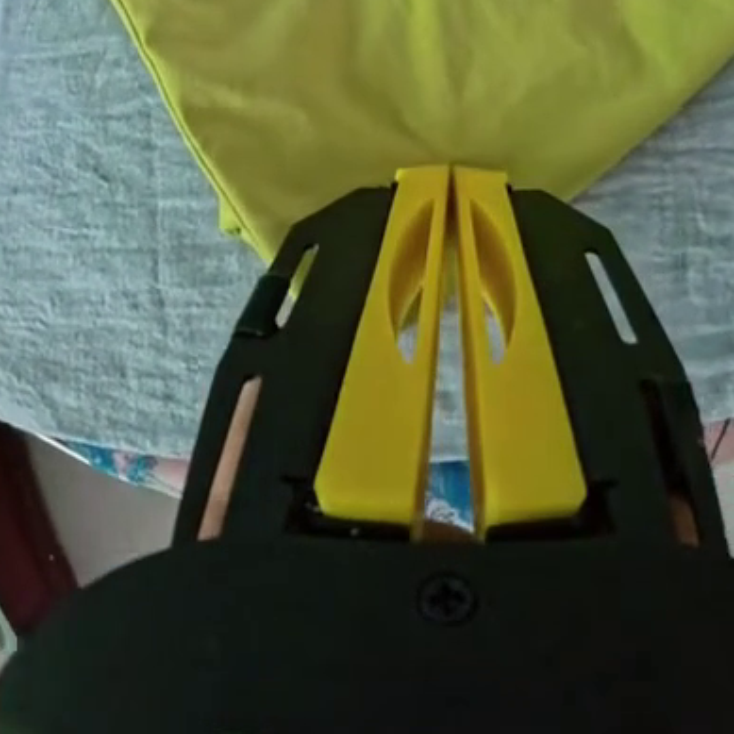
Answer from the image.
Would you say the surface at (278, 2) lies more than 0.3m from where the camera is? no
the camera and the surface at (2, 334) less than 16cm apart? no
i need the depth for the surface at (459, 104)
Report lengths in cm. Around 17.7cm.
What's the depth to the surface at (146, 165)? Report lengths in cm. Somewhere near 23.0cm.
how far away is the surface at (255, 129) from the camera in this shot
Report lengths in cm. The depth is 18.4cm.
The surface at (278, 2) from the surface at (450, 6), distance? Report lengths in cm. I get 7.2cm.
